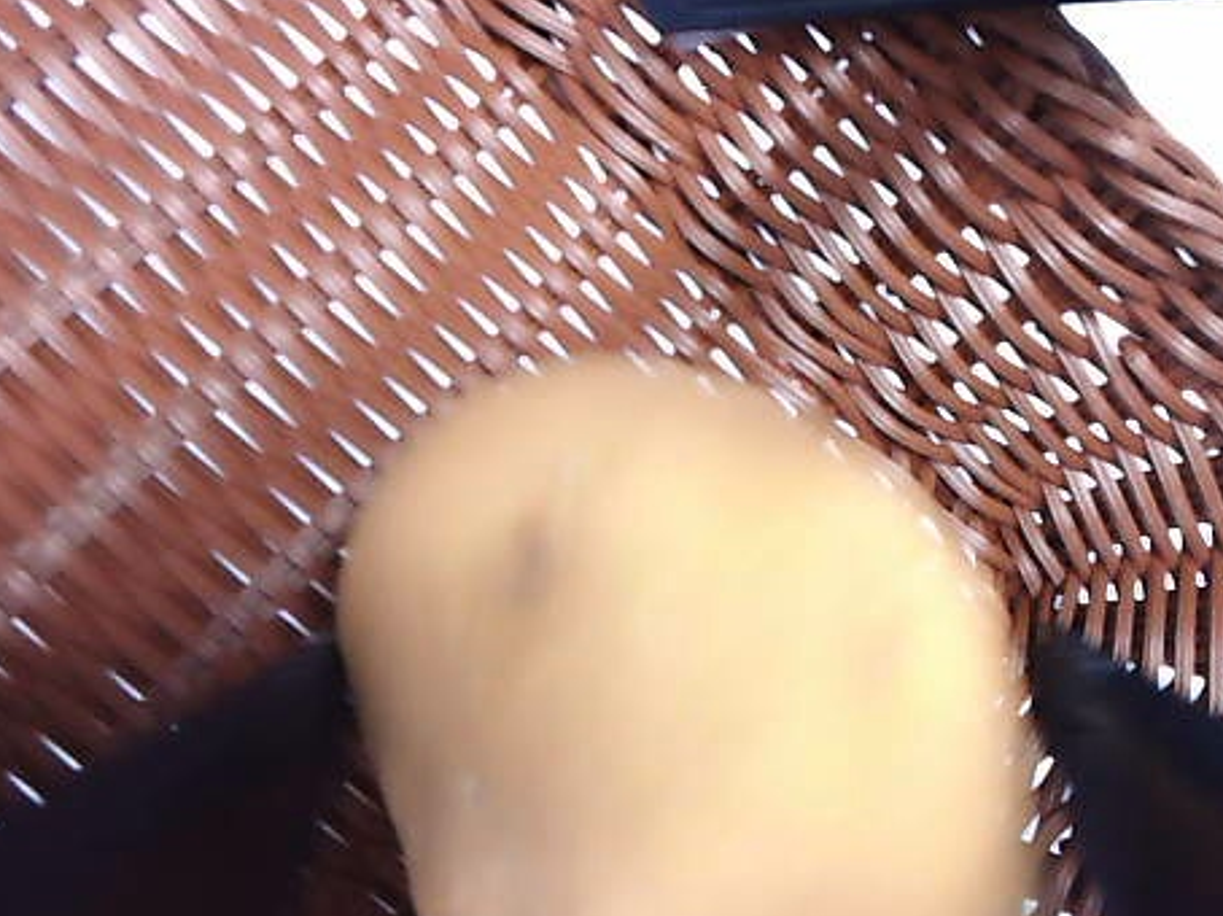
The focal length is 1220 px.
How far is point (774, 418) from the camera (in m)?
0.128
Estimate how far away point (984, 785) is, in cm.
11.3
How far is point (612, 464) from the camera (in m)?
0.114
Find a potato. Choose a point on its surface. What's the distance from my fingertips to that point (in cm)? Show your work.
Where the fingertips would meet: at (695, 669), depth ~ 13.3 cm
Potato: at (677, 691), depth ~ 10.6 cm
Ahead = object depth - fingertip depth = 10.6 - 13.3 = -2.7 cm
Right of the fingertips ~ -0.2 cm
Down from the fingertips ~ -0.4 cm
Distance = sqrt(ahead**2 + right**2 + down**2) = sqrt((-2.7)**2 + (-0.2)**2 + (-0.4)**2) = 2.7 cm
